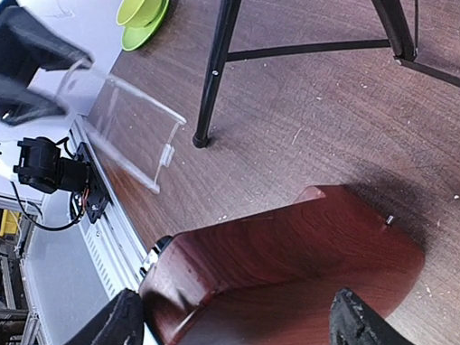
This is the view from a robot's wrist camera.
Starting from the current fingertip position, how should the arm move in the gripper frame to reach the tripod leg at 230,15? 0 centimetres to the left / 9 centimetres up / 13 centimetres forward
